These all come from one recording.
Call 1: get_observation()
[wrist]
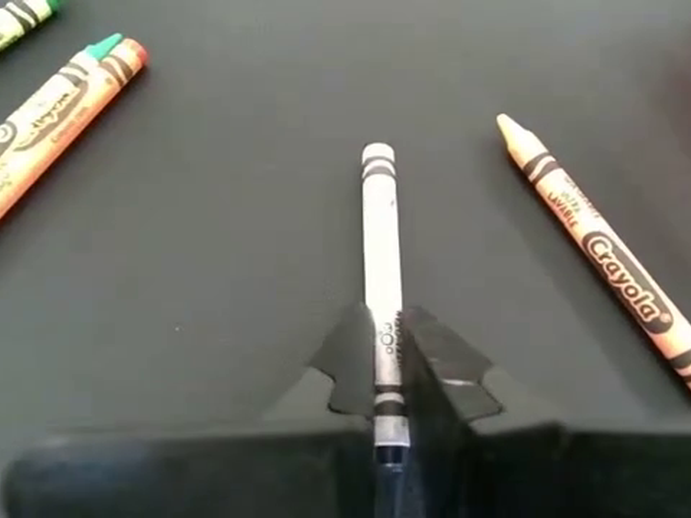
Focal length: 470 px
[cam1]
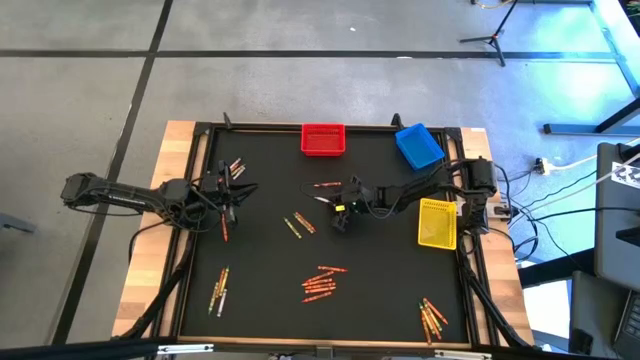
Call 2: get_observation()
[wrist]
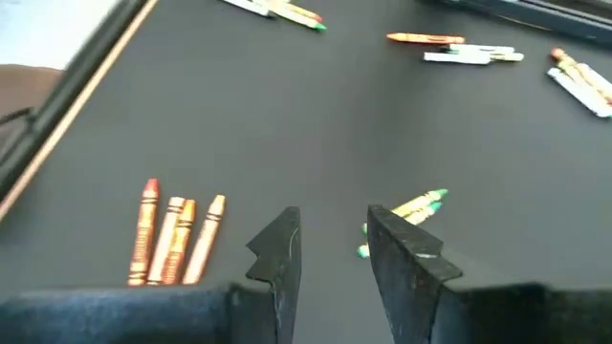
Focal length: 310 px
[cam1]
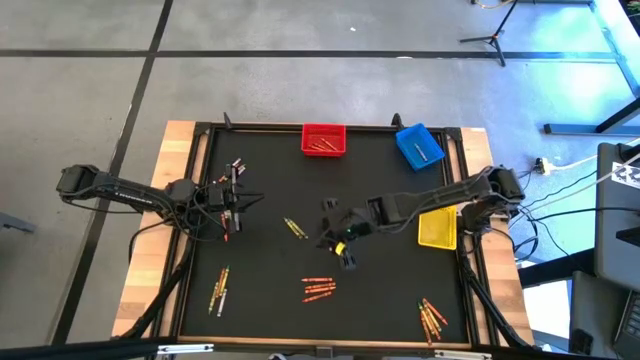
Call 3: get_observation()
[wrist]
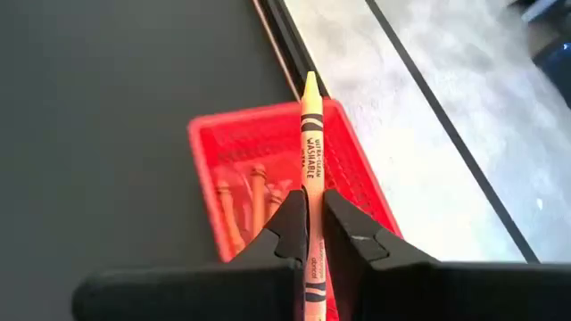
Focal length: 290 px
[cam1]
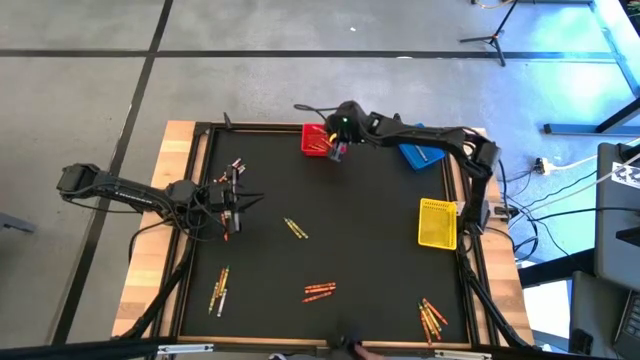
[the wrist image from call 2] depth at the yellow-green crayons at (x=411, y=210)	0.280 m.
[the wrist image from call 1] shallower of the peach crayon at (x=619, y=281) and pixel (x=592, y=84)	The peach crayon at (x=619, y=281).
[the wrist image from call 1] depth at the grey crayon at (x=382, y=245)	0.113 m.
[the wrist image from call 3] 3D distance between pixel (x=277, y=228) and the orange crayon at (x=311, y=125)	0.048 m.
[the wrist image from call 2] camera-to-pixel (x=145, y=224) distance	0.253 m.
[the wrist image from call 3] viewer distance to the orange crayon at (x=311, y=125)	0.111 m.
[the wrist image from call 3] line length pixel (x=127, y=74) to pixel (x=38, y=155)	0.090 m.
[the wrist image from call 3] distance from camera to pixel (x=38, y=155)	0.202 m.
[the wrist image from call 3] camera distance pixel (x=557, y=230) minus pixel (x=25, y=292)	1.158 m.
